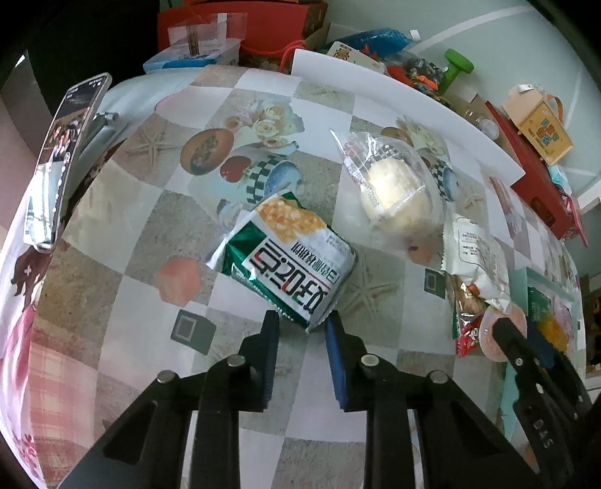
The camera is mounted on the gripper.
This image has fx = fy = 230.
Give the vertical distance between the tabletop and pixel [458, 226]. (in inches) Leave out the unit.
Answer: 1.3
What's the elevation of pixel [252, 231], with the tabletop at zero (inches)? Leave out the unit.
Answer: 1.1
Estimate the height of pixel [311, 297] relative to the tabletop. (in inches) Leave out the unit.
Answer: 1.0
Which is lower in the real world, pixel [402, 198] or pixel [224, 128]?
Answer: pixel [224, 128]
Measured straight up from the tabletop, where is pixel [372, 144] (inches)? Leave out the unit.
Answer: 1.8
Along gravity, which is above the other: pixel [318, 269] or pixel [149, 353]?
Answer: pixel [318, 269]
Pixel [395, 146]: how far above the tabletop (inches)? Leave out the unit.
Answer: 1.8
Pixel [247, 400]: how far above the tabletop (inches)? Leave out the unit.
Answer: 2.2
